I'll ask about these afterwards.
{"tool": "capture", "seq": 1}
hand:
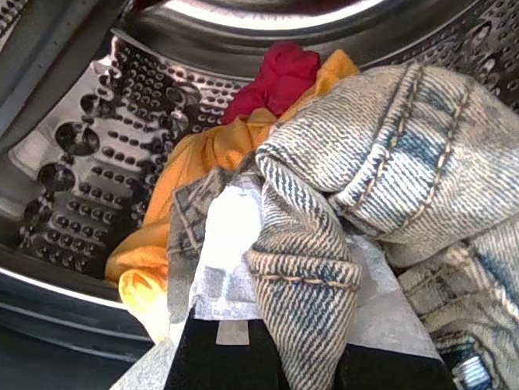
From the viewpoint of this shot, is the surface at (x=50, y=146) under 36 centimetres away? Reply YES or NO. NO.
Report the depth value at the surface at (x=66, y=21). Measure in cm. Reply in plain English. About 51.6 centimetres.
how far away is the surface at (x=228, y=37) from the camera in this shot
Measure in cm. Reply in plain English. 62.4 centimetres.
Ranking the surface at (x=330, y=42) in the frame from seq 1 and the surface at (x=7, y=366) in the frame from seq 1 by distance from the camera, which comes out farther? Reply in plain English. The surface at (x=330, y=42) in the frame from seq 1 is deeper.
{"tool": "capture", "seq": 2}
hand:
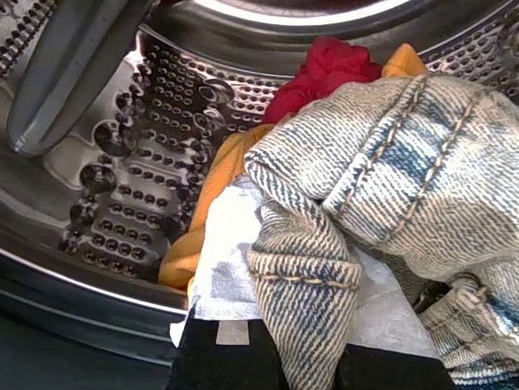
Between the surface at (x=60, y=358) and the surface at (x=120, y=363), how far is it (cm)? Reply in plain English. 2.9 centimetres or so.
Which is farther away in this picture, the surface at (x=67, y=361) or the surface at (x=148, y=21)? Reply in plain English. I think the surface at (x=148, y=21).
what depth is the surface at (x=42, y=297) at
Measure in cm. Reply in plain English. About 25.3 centimetres.
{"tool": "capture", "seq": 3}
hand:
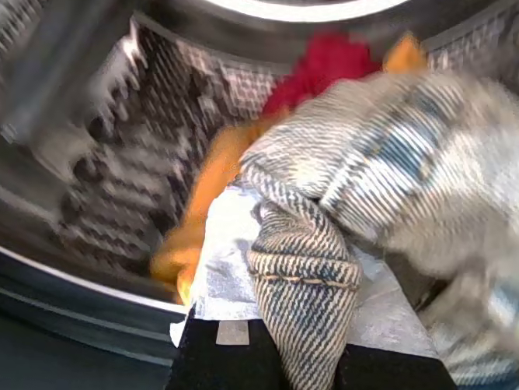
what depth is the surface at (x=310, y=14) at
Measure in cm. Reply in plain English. That's 59.8 centimetres.
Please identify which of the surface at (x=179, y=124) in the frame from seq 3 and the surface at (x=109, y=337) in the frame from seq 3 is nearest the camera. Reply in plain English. The surface at (x=109, y=337) in the frame from seq 3 is closer.
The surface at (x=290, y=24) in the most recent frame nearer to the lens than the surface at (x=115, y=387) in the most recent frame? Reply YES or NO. NO.
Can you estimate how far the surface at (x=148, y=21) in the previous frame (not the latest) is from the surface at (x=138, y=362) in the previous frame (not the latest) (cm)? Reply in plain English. approx 43.0 centimetres
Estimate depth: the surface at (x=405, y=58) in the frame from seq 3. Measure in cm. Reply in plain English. About 33.0 centimetres from the camera.
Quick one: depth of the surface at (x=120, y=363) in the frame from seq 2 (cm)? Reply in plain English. I'd estimate 24.8 centimetres.
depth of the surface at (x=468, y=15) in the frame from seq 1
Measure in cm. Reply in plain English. The camera is 51.0 centimetres from the surface at (x=468, y=15) in the frame from seq 1.
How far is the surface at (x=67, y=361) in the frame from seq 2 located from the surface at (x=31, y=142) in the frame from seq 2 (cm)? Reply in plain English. 23.2 centimetres or so.
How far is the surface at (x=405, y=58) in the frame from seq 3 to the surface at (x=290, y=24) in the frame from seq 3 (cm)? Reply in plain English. Close to 29.7 centimetres.
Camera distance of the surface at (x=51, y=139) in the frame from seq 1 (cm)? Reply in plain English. Close to 46.9 centimetres.
